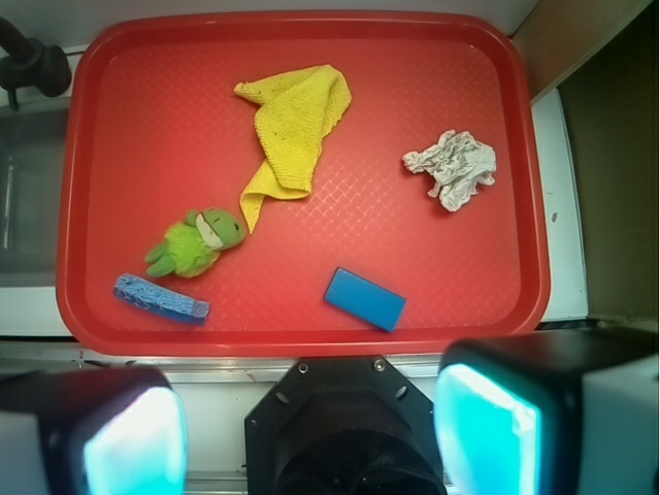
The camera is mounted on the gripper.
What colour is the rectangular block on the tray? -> Blue
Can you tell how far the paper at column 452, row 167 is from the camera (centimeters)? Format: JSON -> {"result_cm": 27.0}
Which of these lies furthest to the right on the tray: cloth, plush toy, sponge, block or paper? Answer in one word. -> Paper
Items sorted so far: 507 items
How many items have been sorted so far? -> 507 items
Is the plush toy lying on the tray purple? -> No, the plush toy is green.
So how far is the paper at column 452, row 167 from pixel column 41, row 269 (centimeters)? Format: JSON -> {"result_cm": 36.2}
